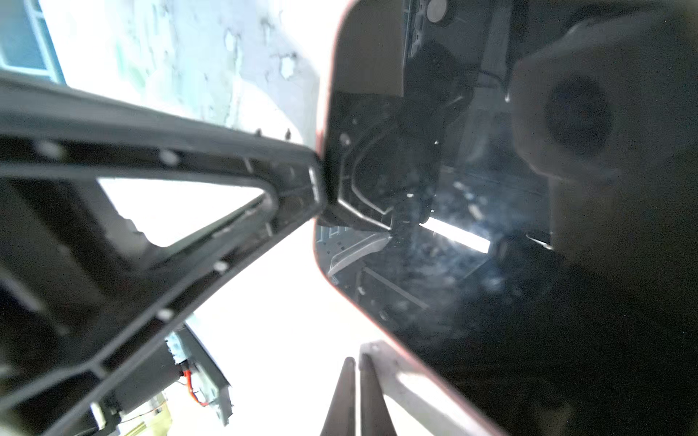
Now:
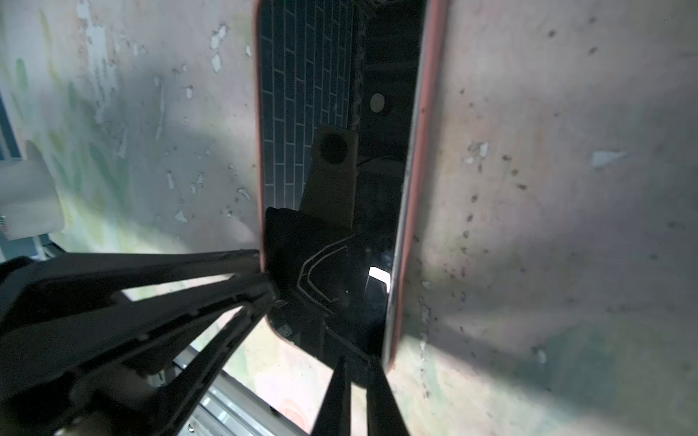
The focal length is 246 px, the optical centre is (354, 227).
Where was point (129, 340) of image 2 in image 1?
moved
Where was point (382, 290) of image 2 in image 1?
moved
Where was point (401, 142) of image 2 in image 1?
moved
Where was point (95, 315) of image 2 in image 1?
moved
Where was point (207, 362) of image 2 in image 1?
moved
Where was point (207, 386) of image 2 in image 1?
moved
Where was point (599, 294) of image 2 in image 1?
out of view
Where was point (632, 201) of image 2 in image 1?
out of view
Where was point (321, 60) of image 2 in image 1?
out of view
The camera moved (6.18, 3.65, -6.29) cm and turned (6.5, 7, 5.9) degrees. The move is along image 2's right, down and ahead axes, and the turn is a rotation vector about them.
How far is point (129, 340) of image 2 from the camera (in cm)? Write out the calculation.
Match in image 1: it moved, so can't triangulate
Depth by eye ~ 7.3 cm
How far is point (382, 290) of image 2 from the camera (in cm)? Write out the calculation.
Match in image 1: it moved, so can't triangulate
Depth by eye ~ 10.2 cm
